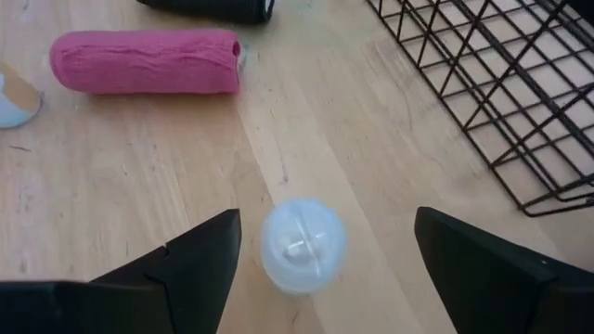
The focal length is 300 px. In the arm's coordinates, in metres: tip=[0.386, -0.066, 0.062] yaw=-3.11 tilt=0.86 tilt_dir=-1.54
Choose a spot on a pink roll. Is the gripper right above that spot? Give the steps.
Pink roll: pixel (106, 61)
Going straight down, the gripper lands at: (324, 225)
Offset right in the picture ≈ -0.117 m
Offset up in the picture ≈ 0.098 m
Picture right, in the arm's axes = (cos(yaw), sin(yaw)) = (cos(-3.11), sin(-3.11)) = (-1.000, -0.032)
Picture up, in the arm's axes = (-sin(yaw), cos(yaw)) = (0.032, -1.000)
Move = offset right × picture right + offset up × picture up = -0.117 × (-1.000, -0.032) + 0.098 × (0.032, -1.000) = (0.120, -0.094) m
Goal = tip + move = (0.386, -0.066) + (0.120, -0.094) = (0.506, -0.160) m
Distance to move = √(0.120² + (-0.094)²) = 0.152 m
Lined up (within 0.02 m)? 0.152 ≥ 0.02, so no
